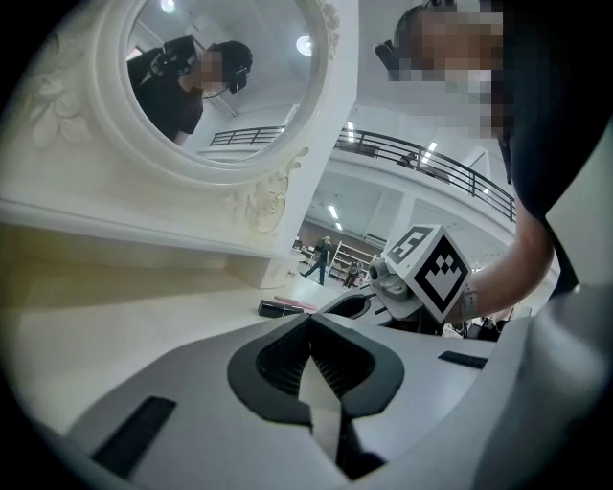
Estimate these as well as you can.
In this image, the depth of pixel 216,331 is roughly 13 centimetres.
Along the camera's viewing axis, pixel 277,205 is 41 centimetres out.
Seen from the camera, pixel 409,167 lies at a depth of 232 centimetres.
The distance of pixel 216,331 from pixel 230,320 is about 3 centimetres.
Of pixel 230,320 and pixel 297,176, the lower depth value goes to pixel 230,320.
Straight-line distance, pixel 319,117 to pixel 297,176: 23 centimetres.
